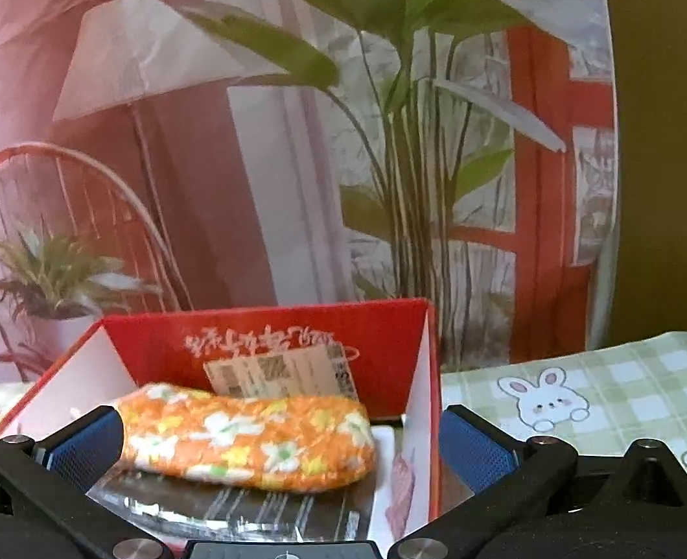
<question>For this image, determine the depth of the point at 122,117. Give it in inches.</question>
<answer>About 19.4 in.</answer>
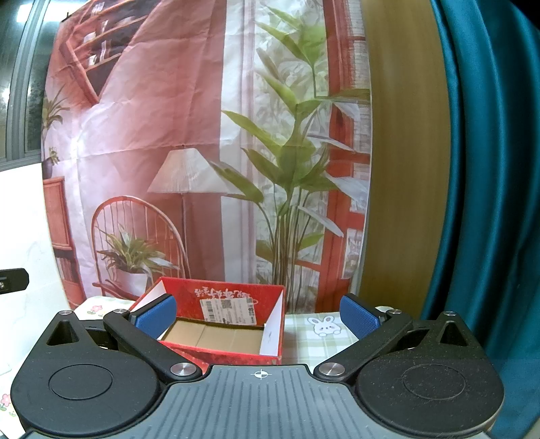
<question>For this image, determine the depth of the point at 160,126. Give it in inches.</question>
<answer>About 25.7 in.</answer>
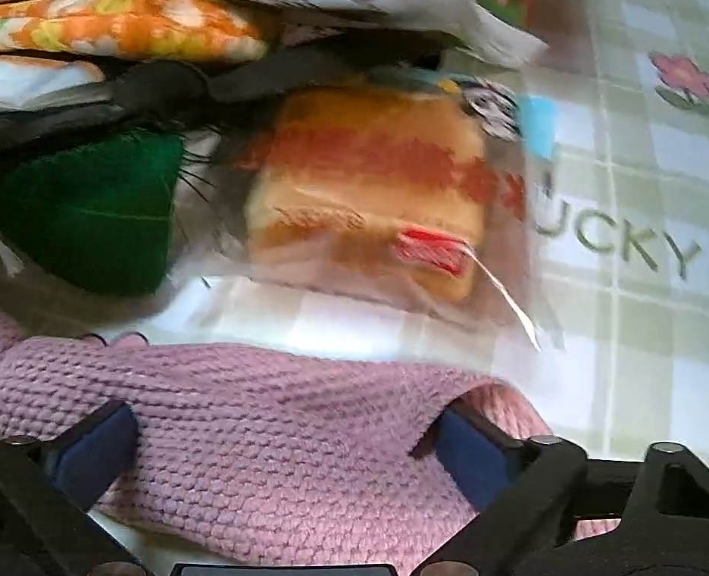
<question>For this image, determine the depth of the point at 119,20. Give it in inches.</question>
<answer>About 6.7 in.</answer>
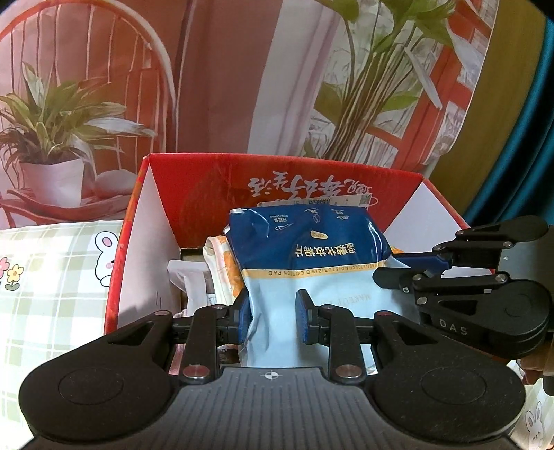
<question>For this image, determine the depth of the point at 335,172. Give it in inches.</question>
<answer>About 9.4 in.</answer>
